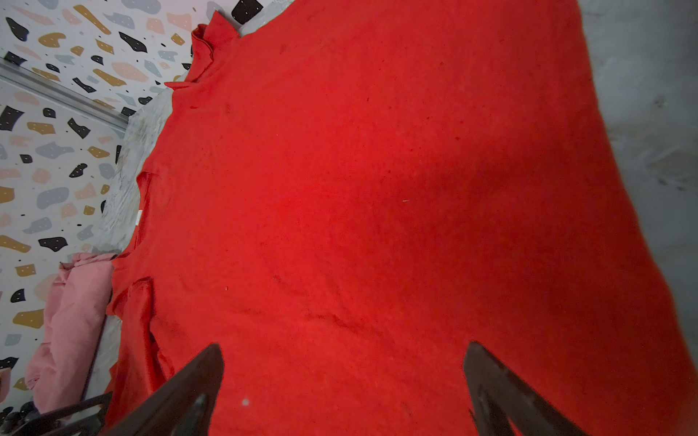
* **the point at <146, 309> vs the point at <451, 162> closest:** the point at <451, 162>
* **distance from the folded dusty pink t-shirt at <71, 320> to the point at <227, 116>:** 16.8 inches
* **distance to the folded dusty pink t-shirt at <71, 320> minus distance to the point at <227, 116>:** 2.5 inches
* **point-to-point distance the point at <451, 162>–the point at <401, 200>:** 1.6 inches
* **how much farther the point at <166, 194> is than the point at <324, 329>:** 8.5 inches
